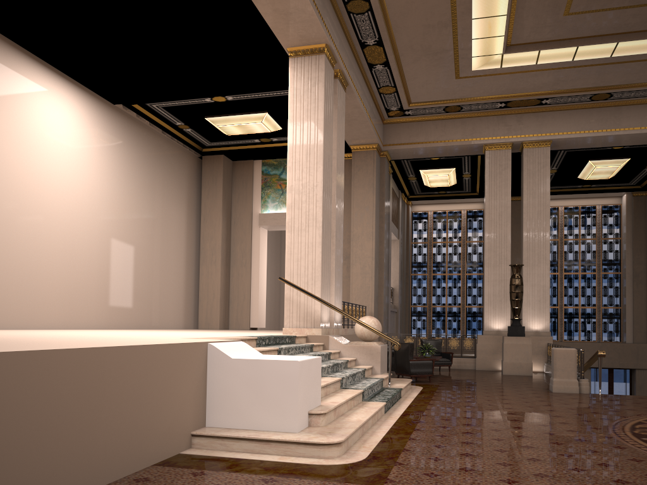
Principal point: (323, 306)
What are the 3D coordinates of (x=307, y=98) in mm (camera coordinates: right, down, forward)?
(-300, -3870, 10376)

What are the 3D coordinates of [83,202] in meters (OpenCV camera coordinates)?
(-5.30, -2.30, 12.31)

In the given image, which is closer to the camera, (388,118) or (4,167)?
(4,167)

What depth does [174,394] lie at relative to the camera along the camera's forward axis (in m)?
4.80

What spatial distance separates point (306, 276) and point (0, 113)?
630 cm

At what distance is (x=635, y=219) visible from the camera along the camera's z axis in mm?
20828

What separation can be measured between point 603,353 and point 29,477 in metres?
9.44

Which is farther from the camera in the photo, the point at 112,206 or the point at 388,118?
the point at 388,118

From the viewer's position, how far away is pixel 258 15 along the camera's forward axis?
937cm

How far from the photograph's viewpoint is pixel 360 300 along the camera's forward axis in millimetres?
15808

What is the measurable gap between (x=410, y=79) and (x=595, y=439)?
10.7 meters

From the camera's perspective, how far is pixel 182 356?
16.1ft

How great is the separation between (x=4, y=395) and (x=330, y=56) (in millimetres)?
9428

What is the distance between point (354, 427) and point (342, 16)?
8.77 m

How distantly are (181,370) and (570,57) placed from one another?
39.5 feet

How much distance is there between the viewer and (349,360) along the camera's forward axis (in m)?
9.31

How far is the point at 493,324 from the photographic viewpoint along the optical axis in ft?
51.0

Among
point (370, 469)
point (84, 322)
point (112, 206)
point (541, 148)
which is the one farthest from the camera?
point (541, 148)

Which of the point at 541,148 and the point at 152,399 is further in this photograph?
the point at 541,148

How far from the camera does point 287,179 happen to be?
10.4m

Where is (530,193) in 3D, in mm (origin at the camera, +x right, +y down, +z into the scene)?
(5734, -3127, 15424)

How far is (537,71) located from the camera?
1329 centimetres

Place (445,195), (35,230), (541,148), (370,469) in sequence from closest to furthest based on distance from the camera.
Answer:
(370,469)
(35,230)
(541,148)
(445,195)
